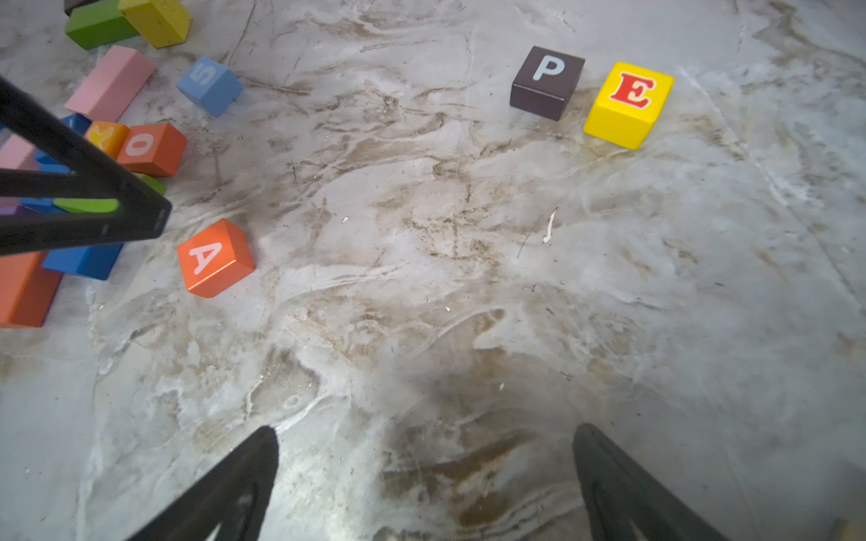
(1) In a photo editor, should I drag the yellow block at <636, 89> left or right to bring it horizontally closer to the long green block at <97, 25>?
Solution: left
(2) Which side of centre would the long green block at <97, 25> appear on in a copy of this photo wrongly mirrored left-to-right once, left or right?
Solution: right
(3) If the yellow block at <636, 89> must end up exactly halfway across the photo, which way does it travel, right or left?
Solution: left
